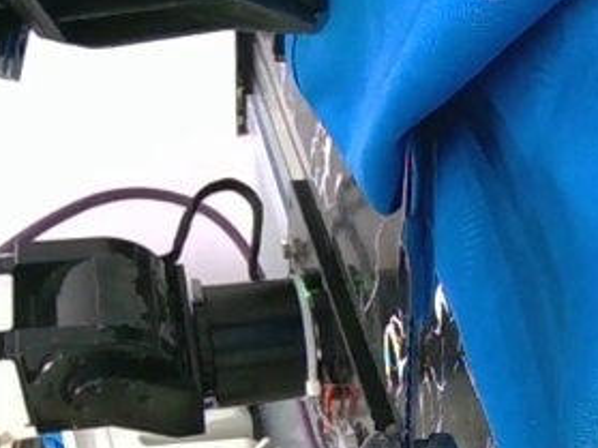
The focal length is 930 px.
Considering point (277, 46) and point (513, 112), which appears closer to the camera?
point (513, 112)

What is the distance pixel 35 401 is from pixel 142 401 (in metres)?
0.04

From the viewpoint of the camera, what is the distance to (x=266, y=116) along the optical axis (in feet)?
2.12

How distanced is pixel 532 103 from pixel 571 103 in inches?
0.63

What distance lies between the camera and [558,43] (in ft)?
0.48

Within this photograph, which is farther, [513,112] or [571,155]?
[513,112]

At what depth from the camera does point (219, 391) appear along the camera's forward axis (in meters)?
0.45

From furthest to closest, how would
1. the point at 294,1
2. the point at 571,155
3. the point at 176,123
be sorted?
the point at 176,123, the point at 294,1, the point at 571,155

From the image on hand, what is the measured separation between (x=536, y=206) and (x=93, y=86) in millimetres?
579

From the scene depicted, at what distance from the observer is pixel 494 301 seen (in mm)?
172

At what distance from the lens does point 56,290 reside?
0.43 meters

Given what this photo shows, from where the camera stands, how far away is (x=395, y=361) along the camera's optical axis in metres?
0.36

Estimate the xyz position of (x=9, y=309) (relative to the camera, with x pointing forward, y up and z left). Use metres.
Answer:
(0.428, -0.039, 0.124)

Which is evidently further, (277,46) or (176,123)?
(176,123)

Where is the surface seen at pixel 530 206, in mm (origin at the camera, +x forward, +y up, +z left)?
(159, 3, -40)

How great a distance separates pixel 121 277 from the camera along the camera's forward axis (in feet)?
1.44

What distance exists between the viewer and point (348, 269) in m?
0.44

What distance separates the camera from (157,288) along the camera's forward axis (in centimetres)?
44.3

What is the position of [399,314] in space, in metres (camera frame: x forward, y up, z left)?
(0.347, -0.034, -0.038)

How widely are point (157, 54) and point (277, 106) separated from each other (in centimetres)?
13.3

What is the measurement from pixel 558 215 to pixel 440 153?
0.198 ft

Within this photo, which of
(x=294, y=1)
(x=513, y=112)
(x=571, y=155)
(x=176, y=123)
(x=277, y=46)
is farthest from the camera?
(x=176, y=123)

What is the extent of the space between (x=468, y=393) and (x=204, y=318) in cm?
20.4
